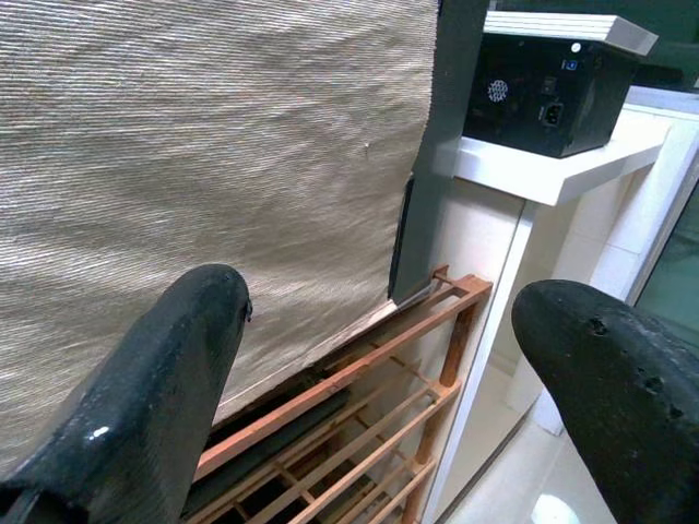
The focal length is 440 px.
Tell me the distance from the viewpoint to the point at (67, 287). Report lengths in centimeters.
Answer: approximately 20.9 cm
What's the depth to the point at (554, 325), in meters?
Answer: approximately 0.086 m
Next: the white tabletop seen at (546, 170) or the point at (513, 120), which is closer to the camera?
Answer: the white tabletop seen at (546, 170)
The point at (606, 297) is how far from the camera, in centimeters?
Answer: approximately 7.9 cm
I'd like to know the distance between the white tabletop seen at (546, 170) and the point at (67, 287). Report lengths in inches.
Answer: approximately 19.5 in
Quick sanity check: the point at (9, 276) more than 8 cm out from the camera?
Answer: yep
